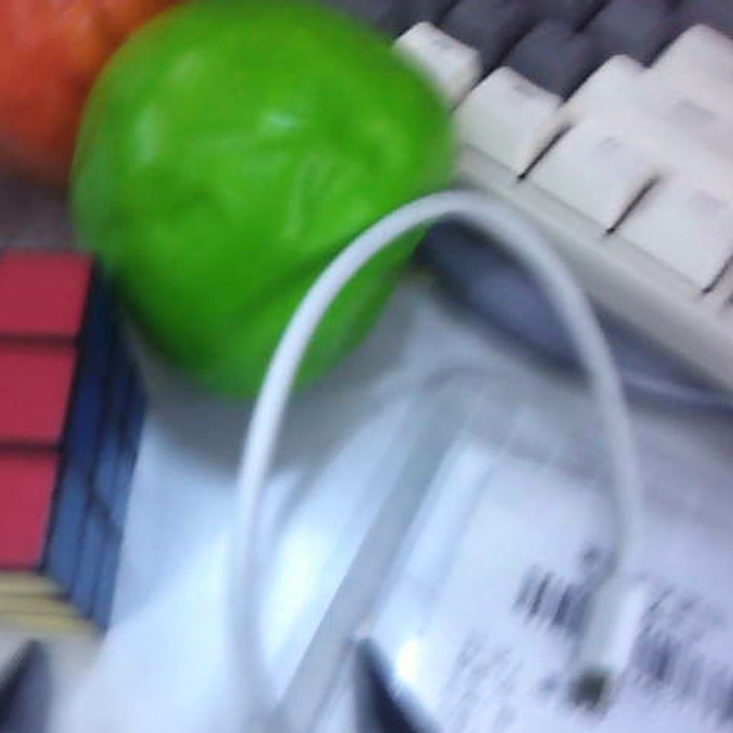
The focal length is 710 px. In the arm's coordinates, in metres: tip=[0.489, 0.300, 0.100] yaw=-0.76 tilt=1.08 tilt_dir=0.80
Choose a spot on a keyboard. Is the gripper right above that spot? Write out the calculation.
Keyboard: at (604, 174)
Where the gripper would land: (219, 698)
Gap right in the picture ≈ 0.083 m
Gap up in the picture ≈ 0.107 m
Picture right, in the arm's axes = (cos(yaw), sin(yaw)) = (cos(-0.76), sin(-0.76)) = (0.725, -0.689)
Picture up, in the arm's axes = (-sin(yaw), cos(yaw)) = (0.689, 0.725)
Move = gap right × picture right + gap up × picture up = 0.083 × (0.725, -0.689) + 0.107 × (0.689, 0.725) = (0.134, 0.020) m
Target = tip + move = (0.489, 0.300) + (0.134, 0.020) = (0.623, 0.320) m
Length of the move = √(0.134² + 0.020²) = 0.135 m
Lined up (within 0.02 m)? 0.135 ≥ 0.02, so no
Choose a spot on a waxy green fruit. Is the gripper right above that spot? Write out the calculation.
Waxy green fruit: at (260, 188)
Where the gripper would land: (219, 698)
Gap right in the picture ≈ 0.005 m
Gap up in the picture ≈ 0.070 m
Picture right, in the arm's axes = (cos(yaw), sin(yaw)) = (cos(-0.76), sin(-0.76)) = (0.725, -0.689)
Picture up, in the arm's axes = (-sin(yaw), cos(yaw)) = (0.689, 0.725)
Move = gap right × picture right + gap up × picture up = 0.005 × (0.725, -0.689) + 0.070 × (0.689, 0.725) = (0.052, 0.047) m
Target = tip + move = (0.489, 0.300) + (0.052, 0.047) = (0.541, 0.347) m
Length of the move = √(0.052² + 0.047²) = 0.070 m
Lined up (within 0.02 m)? 0.070 ≥ 0.02, so no
